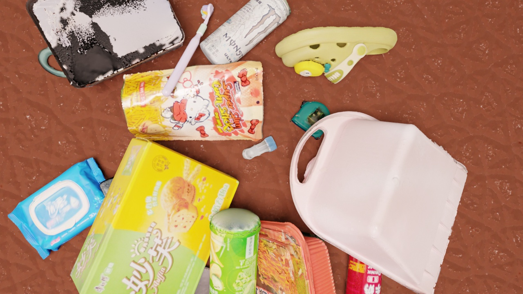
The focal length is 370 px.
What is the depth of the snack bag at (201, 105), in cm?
58.0
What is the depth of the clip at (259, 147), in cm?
61.0
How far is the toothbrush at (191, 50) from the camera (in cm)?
56.2
